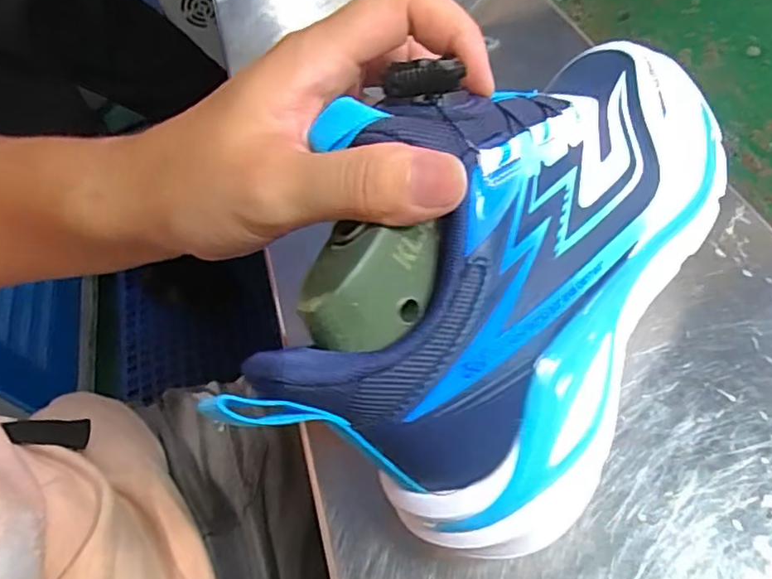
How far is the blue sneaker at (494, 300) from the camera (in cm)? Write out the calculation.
Opposite edges: (633, 41), (414, 535)
Actual size across the view ≈ 20.5 cm
Size in pixels = sqrt((633 - 414)^2 + (535 - 41)^2) = 540 px
Focal length ≈ 590 px
Depth = focal length * actual size / size in pixels = 590 * 20.5 / 540 = 22.4 cm
